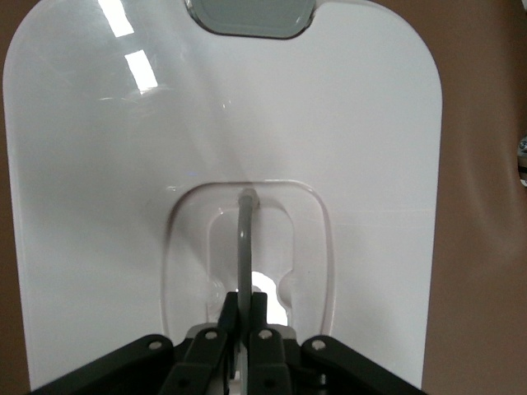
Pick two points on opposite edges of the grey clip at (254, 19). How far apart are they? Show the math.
Physical span ≈ 5.8 cm
Edge pixels: (194, 19), (311, 19)
Span in pixels = 311 − 194 = 117 px
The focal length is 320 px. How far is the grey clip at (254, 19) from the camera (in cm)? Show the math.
Distance from the camera = focal length × physical span ÷ span in pixels = 320 × 5.8 ÷ 117 = 15.9 cm
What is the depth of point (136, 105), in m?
0.161
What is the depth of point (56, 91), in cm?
15.3
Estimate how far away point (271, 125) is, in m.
0.169
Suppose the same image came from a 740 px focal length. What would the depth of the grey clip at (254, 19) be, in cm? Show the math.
Distance from the camera = focal length × physical span ÷ span in pixels = 740 × 5.8 ÷ 117 = 36.7 cm
